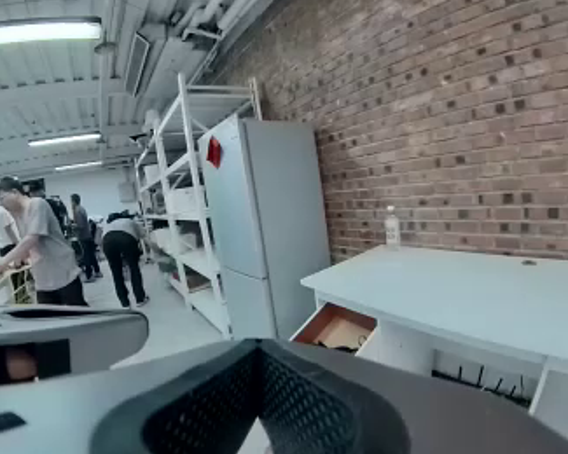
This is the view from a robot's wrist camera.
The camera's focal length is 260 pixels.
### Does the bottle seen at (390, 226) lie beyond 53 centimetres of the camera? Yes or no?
Yes

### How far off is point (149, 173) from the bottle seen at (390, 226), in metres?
Approximately 2.735 metres

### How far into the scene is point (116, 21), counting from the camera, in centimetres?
Approximately 165.5 centimetres

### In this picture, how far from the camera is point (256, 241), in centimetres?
Approximately 128.8 centimetres

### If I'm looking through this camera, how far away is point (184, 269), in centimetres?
Approximately 240.7 centimetres

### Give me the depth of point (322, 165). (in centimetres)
Approximately 160.9 centimetres

